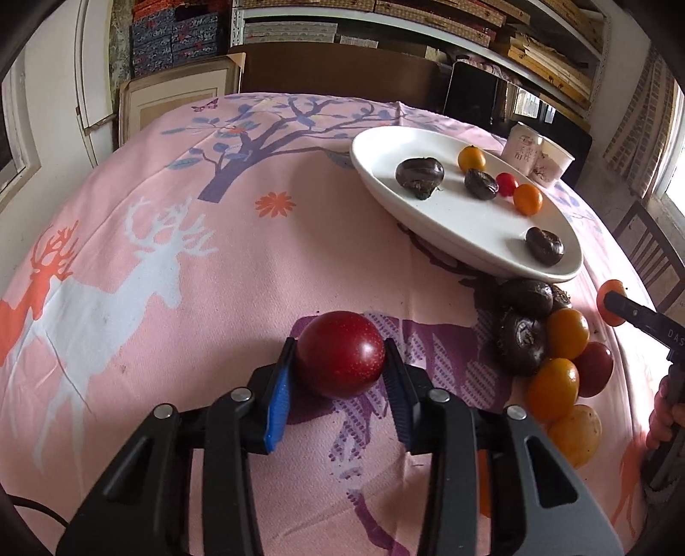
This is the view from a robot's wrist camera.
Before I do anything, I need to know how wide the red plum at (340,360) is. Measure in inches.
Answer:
About 1.4 in.
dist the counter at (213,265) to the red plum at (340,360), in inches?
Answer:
It's about 4.2 in.
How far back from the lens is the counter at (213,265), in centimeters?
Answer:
Approximately 15.6 cm.
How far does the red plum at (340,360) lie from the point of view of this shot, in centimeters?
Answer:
Approximately 9.7 cm.
